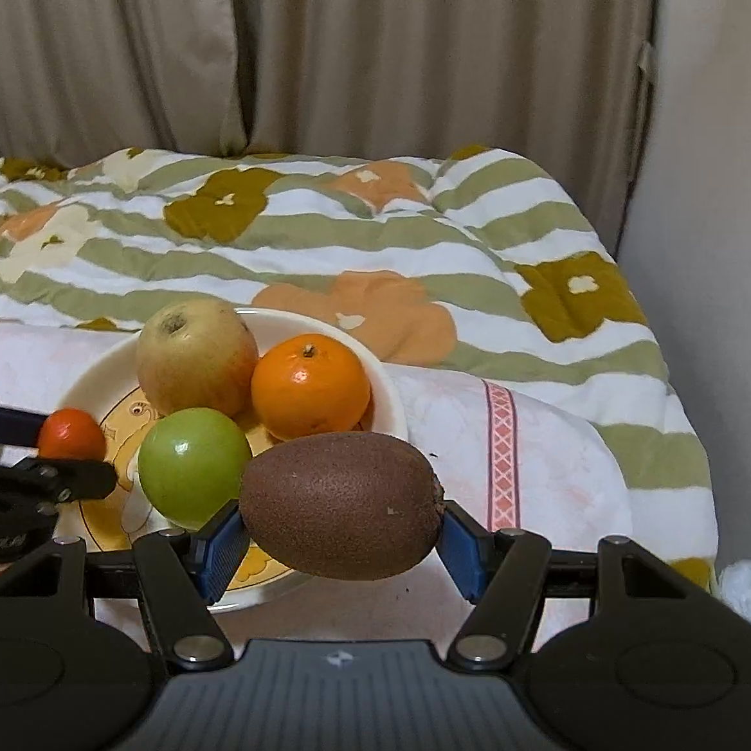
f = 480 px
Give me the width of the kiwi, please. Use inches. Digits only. 2.2
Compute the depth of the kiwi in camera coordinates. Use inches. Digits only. 4.7
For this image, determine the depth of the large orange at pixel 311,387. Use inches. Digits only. 9.2
